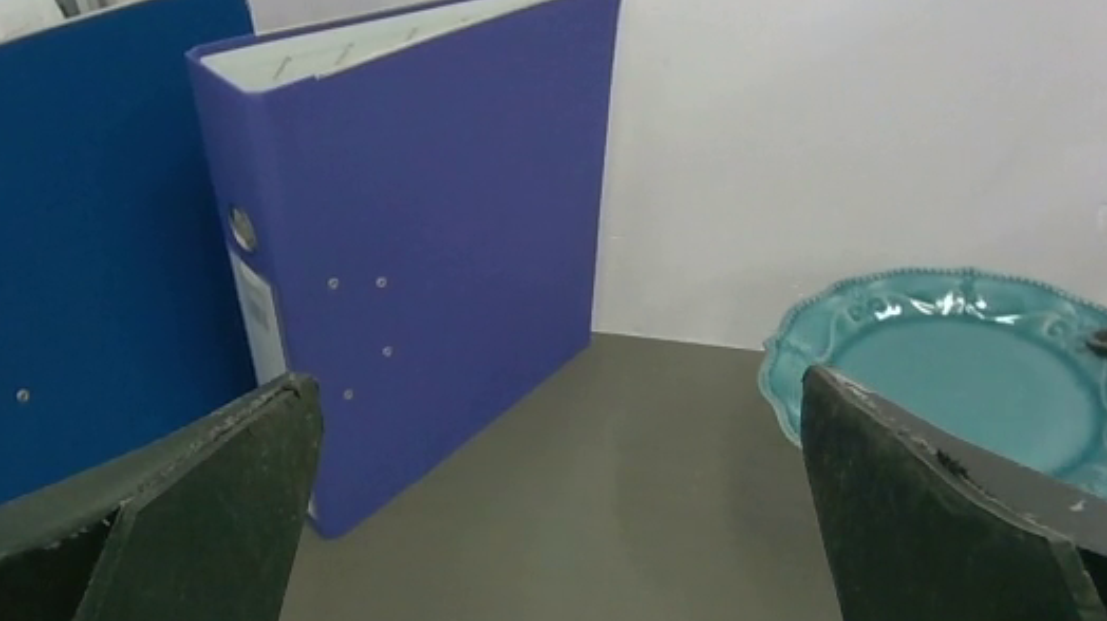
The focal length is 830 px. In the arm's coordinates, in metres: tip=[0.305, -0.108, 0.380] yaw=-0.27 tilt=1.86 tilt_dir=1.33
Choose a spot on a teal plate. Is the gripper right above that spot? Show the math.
Teal plate: at (979, 353)
Where the gripper would land: below the image
Gap right in the image ~ 0.248 m
Gap up in the image ~ 0.254 m
Image right, in the arm's axes = (cos(yaw), sin(yaw)) = (cos(-0.27), sin(-0.27)) = (0.964, -0.267)
Image up, in the arm's axes = (-sin(yaw), cos(yaw)) = (0.267, 0.964)
Move = gap right * image right + gap up * image up = 0.248 * (0.964, -0.267) + 0.254 * (0.267, 0.964) = (0.307, 0.179) m
Goal = tip + move = (0.305, -0.108) + (0.307, 0.179) = (0.612, 0.071) m
Distance to move = sqrt(0.307**2 + 0.179**2) = 0.355 m
Lined up (within 0.02 m)? 0.355 >= 0.02, so no
